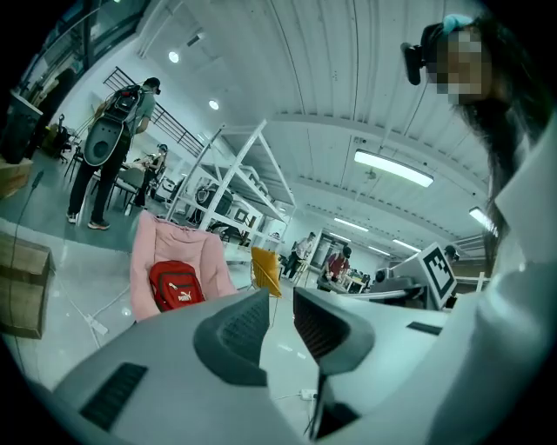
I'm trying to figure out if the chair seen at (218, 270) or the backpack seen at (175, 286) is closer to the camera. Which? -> backpack
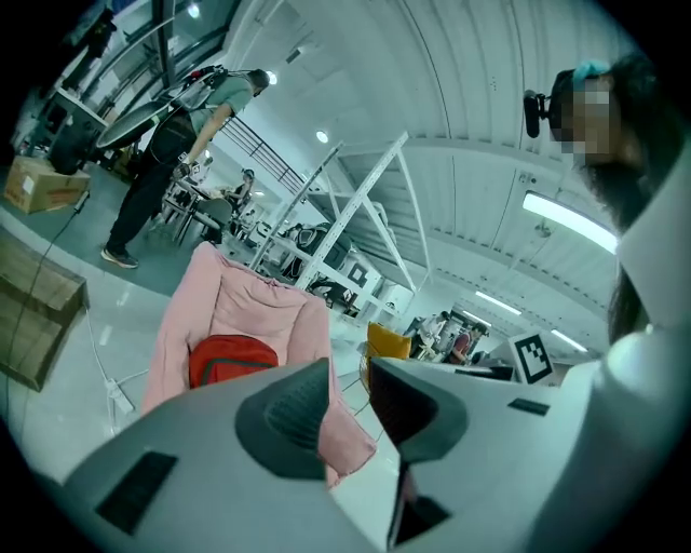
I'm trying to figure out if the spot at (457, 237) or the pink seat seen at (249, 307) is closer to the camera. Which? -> pink seat seen at (249, 307)
